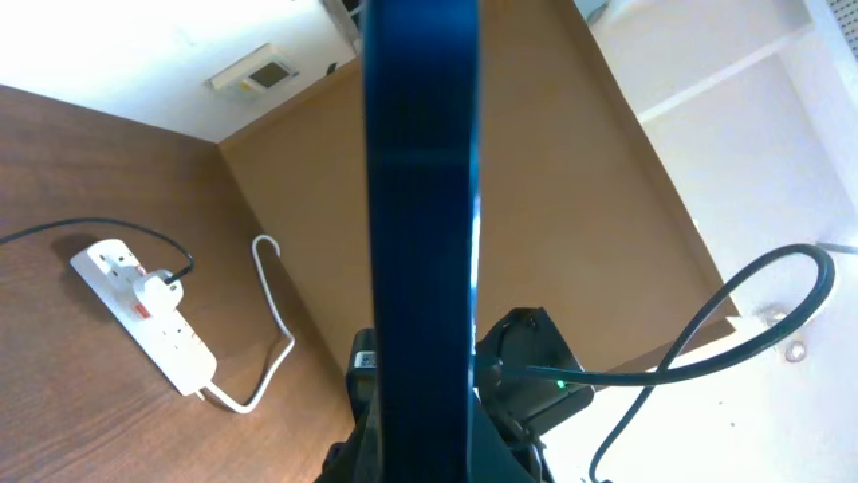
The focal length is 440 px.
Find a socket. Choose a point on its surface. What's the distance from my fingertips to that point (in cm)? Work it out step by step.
Where the fingertips would meet: at (425, 396), depth ≈ 9.5 cm
Socket: at (109, 267), depth ≈ 48.4 cm
Ahead = object depth - fingertip depth = 48.4 - 9.5 = 38.9 cm
Right of the fingertips ≈ -35.9 cm
Down from the fingertips ≈ -0.5 cm
Straight-line distance = √(ahead² + right² + down²) = √(38.9² + (-35.9)² + (-0.5)²) = 52.9 cm
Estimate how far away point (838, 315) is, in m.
1.998
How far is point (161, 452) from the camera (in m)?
0.461
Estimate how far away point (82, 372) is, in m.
0.424
